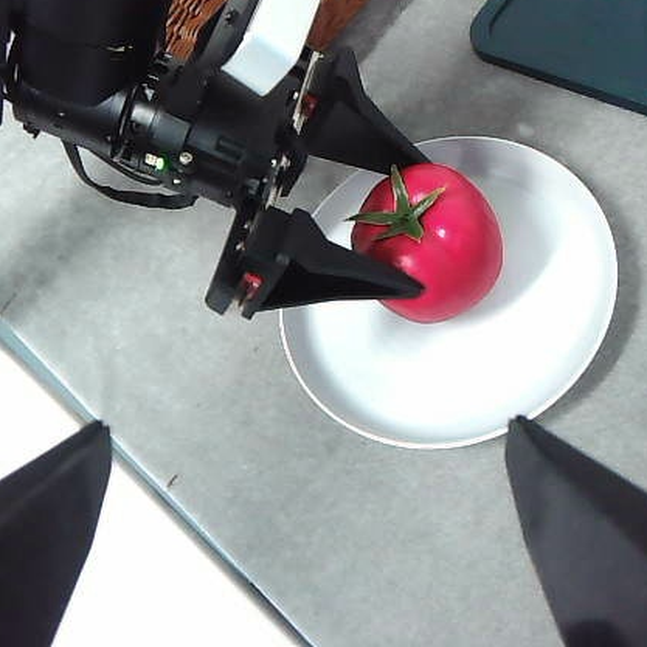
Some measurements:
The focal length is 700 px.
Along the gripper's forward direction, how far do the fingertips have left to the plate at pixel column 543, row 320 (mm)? 224 millimetres
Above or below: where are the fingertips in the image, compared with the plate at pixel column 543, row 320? Below
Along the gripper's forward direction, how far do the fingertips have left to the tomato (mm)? 206 millimetres
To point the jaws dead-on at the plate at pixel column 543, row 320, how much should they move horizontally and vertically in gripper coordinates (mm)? Right 121 millimetres; down 82 millimetres
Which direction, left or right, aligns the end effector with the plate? Right
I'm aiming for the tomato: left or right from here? Right
